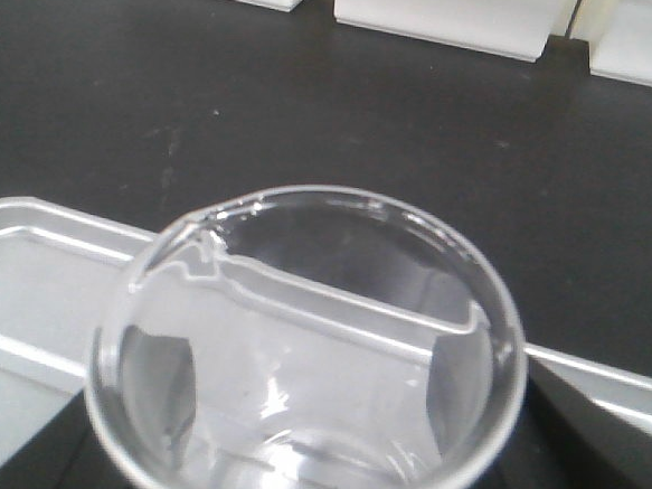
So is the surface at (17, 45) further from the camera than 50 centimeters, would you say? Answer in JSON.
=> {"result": false}
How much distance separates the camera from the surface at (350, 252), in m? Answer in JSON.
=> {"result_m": 0.118}
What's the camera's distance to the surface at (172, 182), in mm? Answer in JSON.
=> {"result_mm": 219}
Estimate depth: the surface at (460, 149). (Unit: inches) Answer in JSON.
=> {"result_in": 10.1}
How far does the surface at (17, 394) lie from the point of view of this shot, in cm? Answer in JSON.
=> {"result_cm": 14.1}
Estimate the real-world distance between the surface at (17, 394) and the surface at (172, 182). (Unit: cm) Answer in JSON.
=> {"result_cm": 10.1}
